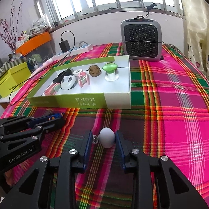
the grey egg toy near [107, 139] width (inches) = 0.8
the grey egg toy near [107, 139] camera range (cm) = 11.2
